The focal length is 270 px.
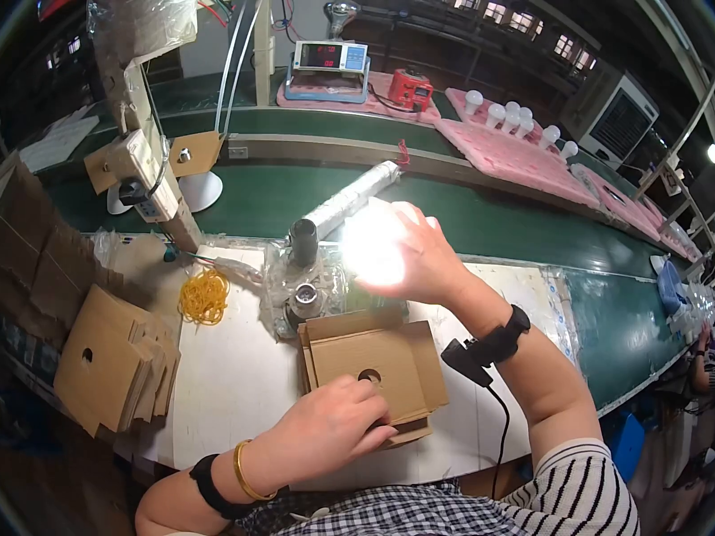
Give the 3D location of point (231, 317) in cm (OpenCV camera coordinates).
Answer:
(-20.2, 7.8, 40.1)

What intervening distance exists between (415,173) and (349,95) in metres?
0.37

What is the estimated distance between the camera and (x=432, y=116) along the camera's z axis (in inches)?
30.75

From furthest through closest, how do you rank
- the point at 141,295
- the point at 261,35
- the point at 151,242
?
1. the point at 261,35
2. the point at 151,242
3. the point at 141,295

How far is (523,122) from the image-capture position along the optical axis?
79.5 centimetres

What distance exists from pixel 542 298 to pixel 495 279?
5.65 inches

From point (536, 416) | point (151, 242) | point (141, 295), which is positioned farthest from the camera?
point (151, 242)

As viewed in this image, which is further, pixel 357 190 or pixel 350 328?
pixel 357 190

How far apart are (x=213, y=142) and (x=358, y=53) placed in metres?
0.50

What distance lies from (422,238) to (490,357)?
0.518 feet

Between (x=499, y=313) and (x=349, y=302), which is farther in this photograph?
(x=349, y=302)

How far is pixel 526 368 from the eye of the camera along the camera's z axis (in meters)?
0.24

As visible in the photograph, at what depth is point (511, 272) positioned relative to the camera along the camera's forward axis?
0.54m

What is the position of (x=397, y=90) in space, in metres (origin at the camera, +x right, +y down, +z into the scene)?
(0.125, -0.571, 0.740)

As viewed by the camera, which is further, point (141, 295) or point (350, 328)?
point (141, 295)

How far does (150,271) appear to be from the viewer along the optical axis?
41.5cm

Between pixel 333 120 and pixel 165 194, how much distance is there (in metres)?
0.63

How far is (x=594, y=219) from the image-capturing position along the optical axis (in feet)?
2.35

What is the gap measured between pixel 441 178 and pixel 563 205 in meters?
0.42

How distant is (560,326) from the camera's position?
19.26 inches

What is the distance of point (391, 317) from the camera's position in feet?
1.07

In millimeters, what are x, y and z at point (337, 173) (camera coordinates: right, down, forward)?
(-47, -217, 606)

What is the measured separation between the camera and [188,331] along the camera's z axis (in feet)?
1.23
